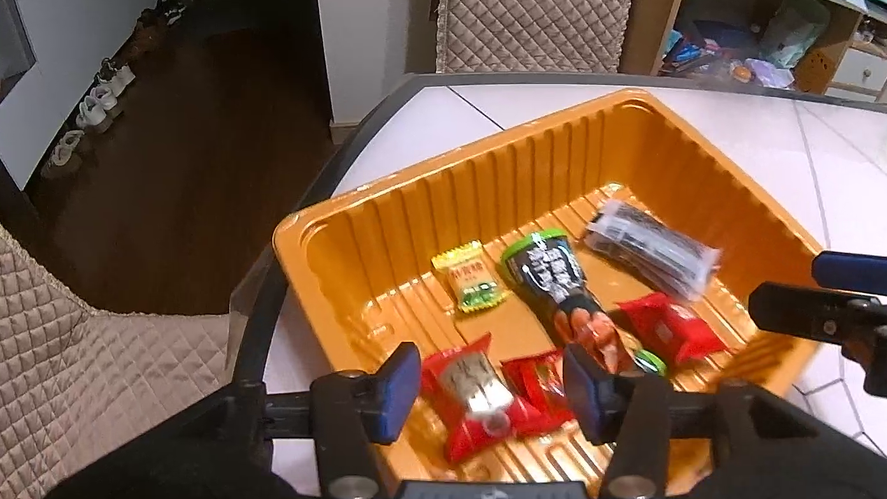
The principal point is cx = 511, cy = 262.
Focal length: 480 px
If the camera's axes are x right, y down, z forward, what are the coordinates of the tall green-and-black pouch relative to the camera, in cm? [3.6, 2.8, 27.3]
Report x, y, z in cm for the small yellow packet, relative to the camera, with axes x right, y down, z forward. [-1.4, 2.7, 27.8]
